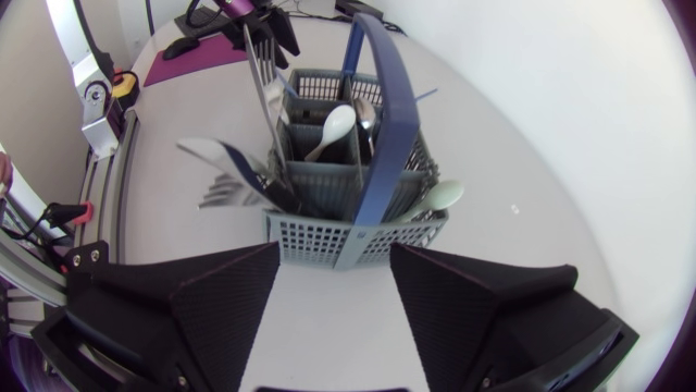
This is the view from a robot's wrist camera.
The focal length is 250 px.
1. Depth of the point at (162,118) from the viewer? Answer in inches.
15.0 inches.
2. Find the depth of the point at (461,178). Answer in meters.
0.393 meters.
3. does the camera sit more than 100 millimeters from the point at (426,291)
No.
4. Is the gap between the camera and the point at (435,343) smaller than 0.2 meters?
Yes.
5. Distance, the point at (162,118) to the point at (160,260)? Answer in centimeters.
29.2 centimeters.
